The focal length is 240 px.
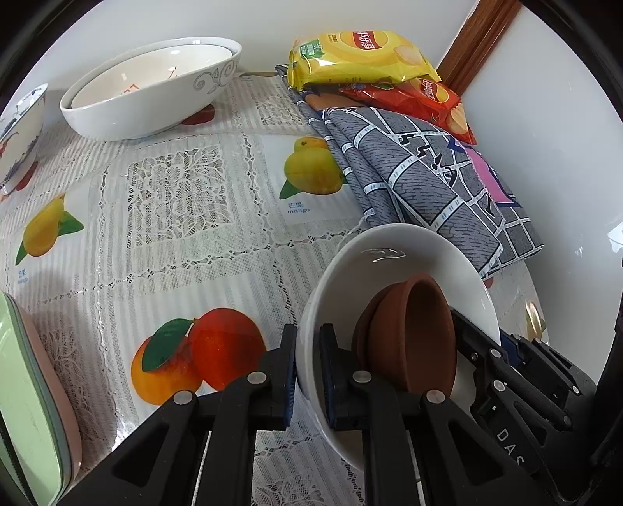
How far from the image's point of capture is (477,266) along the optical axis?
4.62 inches

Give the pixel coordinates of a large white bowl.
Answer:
(148, 90)

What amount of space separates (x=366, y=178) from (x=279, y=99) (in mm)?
166

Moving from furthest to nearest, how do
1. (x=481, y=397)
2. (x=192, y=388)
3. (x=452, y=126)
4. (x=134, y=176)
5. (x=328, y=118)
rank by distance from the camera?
(x=452, y=126), (x=328, y=118), (x=134, y=176), (x=192, y=388), (x=481, y=397)

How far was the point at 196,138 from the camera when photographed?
16.7 cm

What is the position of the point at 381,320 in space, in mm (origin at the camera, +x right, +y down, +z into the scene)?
(30, 20, 94)

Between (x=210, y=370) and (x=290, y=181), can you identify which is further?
(x=290, y=181)

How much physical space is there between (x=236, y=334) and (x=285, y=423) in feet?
0.239

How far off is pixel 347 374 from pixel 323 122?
232mm

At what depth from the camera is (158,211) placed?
0.140 metres

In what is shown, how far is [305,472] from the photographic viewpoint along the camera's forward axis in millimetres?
104

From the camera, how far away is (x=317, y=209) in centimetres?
17.5

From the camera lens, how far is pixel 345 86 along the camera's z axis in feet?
0.778

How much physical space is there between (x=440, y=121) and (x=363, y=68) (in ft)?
0.416

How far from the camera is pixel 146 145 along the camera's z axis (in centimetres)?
15.6

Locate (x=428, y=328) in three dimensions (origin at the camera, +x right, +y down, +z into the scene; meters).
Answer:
(0.068, 0.032, 0.120)

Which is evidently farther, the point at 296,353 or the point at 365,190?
the point at 365,190

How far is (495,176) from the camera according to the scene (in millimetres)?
230
